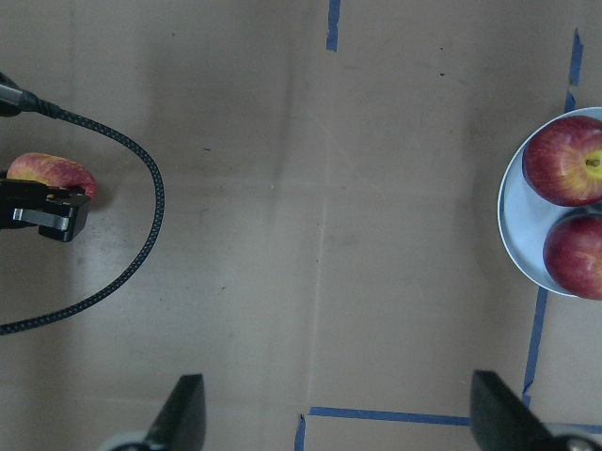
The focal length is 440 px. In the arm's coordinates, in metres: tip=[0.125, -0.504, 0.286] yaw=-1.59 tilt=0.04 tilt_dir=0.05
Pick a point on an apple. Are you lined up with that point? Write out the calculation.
Apple: pixel (562, 154)
Spot straight below the gripper: (318, 264)
Gap right in the image ≈ 0.203 m
Gap up in the image ≈ 0.100 m
Image right, in the arm's axes = (cos(yaw), sin(yaw)) = (cos(-1.59), sin(-1.59)) = (-0.019, -1.000)
Image up, in the arm's axes = (-sin(yaw), cos(yaw)) = (1.000, -0.019)
Move = gap right × image right + gap up × image up = 0.203 × (-0.019, -1.000) + 0.100 × (1.000, -0.019) = (0.096, -0.205) m
Target = tip + move = (0.125, -0.504) + (0.096, -0.205) = (0.221, -0.709) m
Length of the move = √(0.096² + (-0.205)²) = 0.226 m
Lined up (within 0.02 m)? 0.226 ≥ 0.02, so no
